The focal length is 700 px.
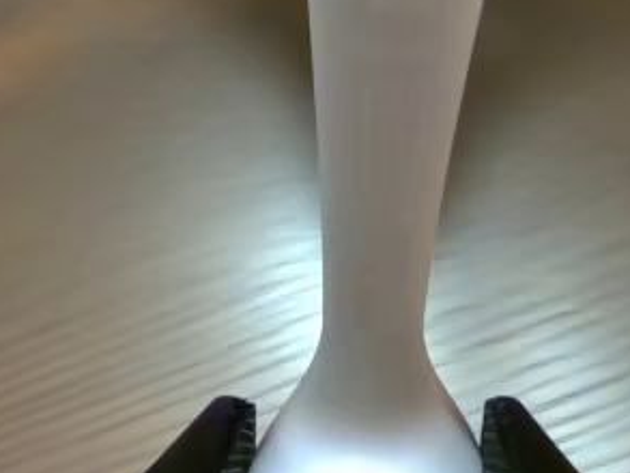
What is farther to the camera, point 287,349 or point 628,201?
point 287,349

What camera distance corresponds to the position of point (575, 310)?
150 mm

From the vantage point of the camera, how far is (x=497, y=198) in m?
0.141

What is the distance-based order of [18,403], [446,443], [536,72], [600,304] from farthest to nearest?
1. [18,403]
2. [600,304]
3. [536,72]
4. [446,443]

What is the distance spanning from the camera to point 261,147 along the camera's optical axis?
142 mm

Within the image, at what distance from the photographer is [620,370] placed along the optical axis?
15.6 centimetres

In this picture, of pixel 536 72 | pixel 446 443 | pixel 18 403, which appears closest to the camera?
pixel 446 443

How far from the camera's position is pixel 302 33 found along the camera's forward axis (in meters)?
0.130

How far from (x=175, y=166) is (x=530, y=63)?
74 millimetres

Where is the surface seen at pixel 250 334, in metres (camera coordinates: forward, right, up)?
(0.162, -0.014, -0.022)

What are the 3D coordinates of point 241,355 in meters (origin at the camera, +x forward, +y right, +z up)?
(0.165, -0.017, -0.027)

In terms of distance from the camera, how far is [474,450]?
9.9cm

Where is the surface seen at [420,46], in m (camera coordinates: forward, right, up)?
(0.125, 0.019, 0.035)

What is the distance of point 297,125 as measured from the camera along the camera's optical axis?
0.455 feet

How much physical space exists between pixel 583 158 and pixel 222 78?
0.073 meters

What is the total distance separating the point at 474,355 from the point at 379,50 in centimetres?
7.3

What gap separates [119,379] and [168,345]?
0.056ft

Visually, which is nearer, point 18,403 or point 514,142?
point 514,142

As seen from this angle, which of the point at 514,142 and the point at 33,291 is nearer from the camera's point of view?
the point at 514,142

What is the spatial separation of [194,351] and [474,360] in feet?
0.212

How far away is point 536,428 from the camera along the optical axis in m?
0.083

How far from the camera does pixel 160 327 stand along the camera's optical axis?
164mm

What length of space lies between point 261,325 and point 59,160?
5.6 cm
